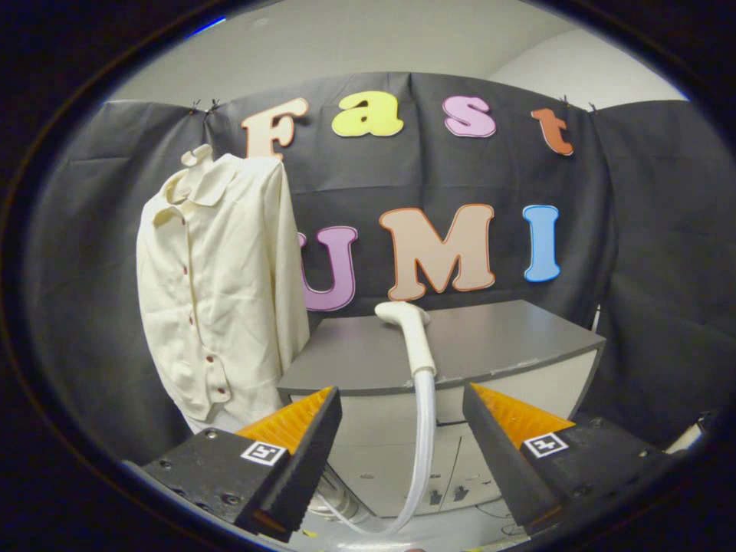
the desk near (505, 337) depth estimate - 15.0 in
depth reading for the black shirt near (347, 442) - not in view
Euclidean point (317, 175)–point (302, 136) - 7.7 in
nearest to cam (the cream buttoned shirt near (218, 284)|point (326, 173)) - the cream buttoned shirt near (218, 284)
